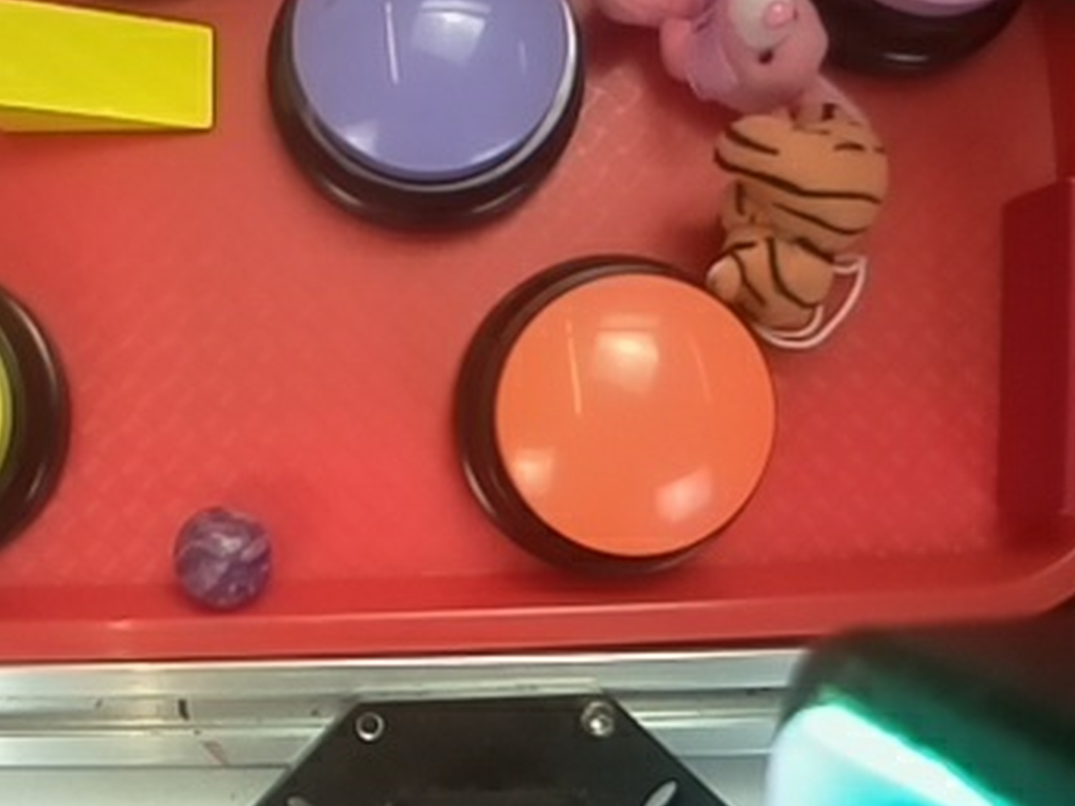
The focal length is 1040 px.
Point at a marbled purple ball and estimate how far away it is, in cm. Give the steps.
Position in the image: (223, 557)
Edges: (212, 611), (233, 510)
Apparent span = √((233 - 212)² + (611 - 510)²) = 103 px
Physical span ≈ 2.6 cm
Distance from the camera = focal length · physical span / apparent span = 1040 · 2.6 / 103 = 26.3 cm
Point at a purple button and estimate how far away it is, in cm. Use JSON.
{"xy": [435, 45], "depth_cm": 25.9}
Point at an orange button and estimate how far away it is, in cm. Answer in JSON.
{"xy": [632, 410], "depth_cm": 25.8}
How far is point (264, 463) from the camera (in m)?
0.29
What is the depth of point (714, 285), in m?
0.27
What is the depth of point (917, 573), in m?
0.28
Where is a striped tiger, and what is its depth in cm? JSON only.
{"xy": [801, 201], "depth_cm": 25.4}
